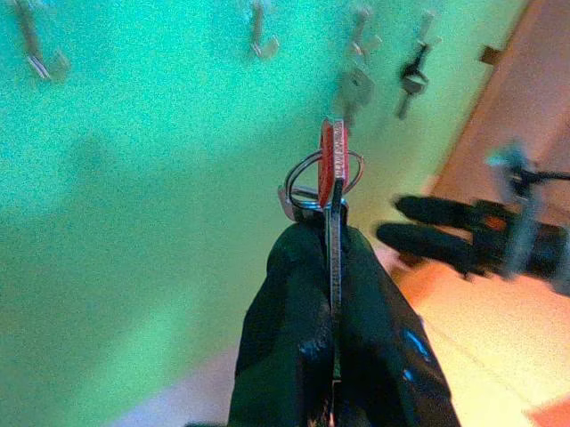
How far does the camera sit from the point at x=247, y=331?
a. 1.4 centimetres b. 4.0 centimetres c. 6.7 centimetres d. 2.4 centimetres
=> c.
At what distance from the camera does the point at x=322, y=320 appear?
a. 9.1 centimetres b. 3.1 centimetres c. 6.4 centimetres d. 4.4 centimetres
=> c.
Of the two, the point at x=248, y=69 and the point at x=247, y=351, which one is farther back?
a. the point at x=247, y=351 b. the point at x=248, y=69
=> b.
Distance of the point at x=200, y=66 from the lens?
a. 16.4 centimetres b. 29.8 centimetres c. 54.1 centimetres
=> a.
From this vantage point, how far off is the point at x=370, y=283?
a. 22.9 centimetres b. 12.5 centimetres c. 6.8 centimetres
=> c.
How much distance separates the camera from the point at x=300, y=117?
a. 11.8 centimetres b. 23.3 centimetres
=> b.
